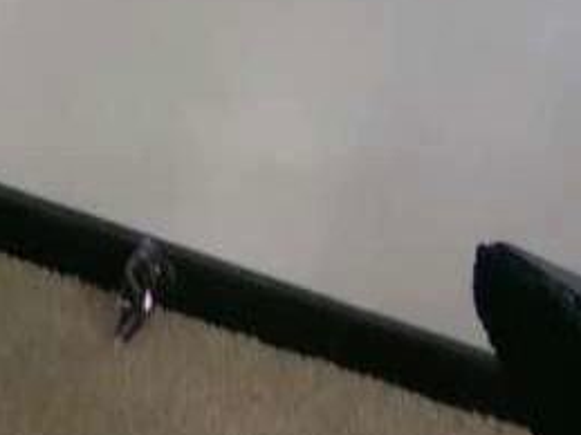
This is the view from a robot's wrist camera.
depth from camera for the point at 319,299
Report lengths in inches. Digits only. 24.8
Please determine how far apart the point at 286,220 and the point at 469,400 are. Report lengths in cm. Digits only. 21.8
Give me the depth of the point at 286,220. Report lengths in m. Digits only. 0.593
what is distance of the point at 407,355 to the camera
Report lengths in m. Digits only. 0.660
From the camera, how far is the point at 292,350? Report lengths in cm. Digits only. 64.3
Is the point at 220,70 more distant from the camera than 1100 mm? no
